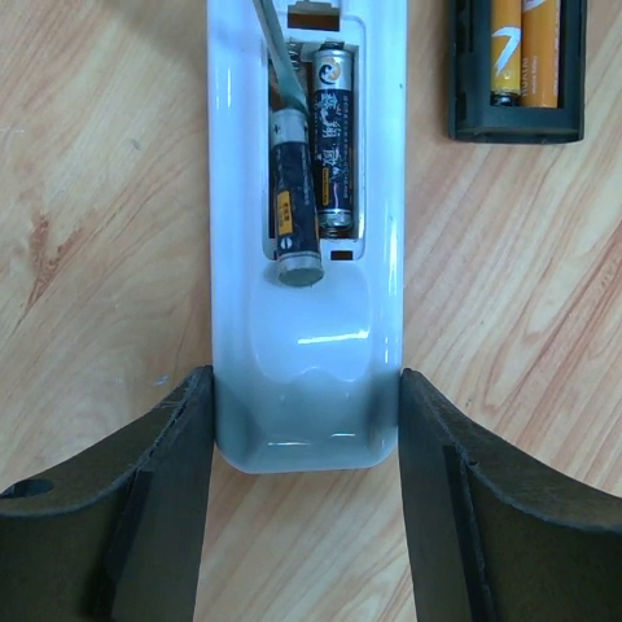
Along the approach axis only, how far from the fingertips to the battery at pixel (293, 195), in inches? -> About 0.9 inches.
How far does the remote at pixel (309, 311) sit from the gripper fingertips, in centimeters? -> Approximately 2.3 centimeters.
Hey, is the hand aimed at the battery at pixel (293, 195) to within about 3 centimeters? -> nope
